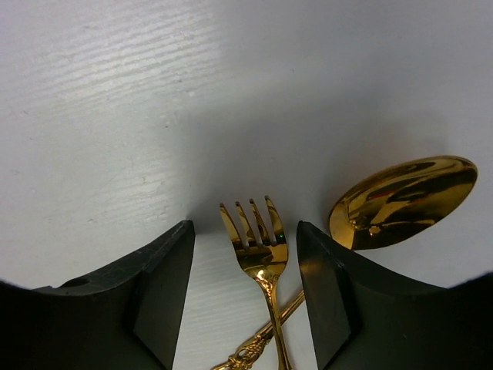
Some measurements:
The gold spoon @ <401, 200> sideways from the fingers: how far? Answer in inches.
2.4 inches to the right
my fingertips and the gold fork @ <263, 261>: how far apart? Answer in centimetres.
Approximately 2.2 centimetres
